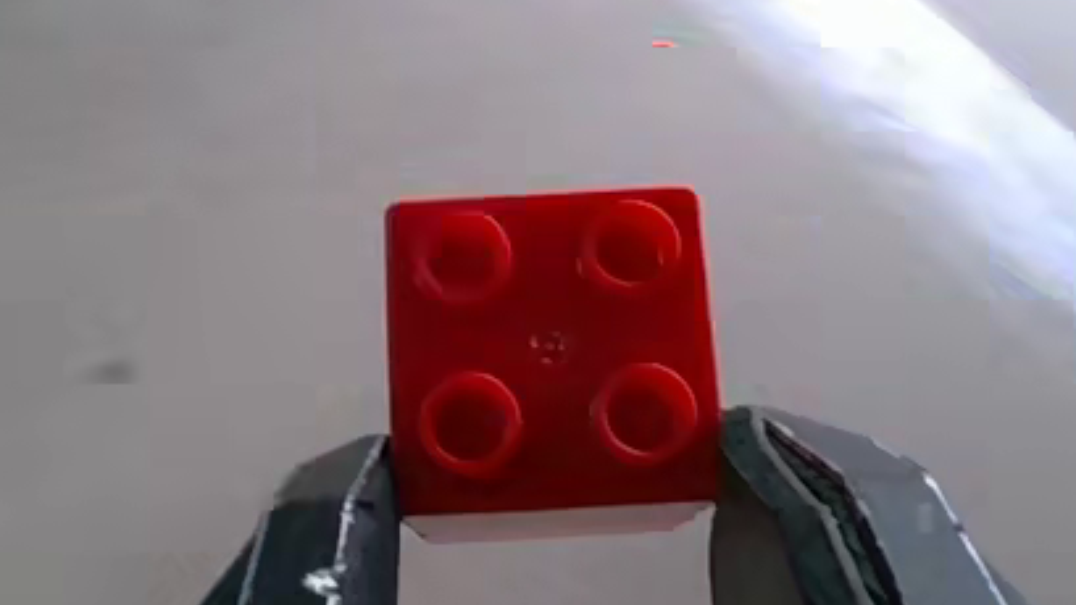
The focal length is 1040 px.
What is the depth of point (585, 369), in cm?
9.7
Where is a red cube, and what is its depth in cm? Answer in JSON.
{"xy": [551, 316], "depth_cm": 9.8}
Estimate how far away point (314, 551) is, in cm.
7.4
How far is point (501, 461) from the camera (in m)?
0.094
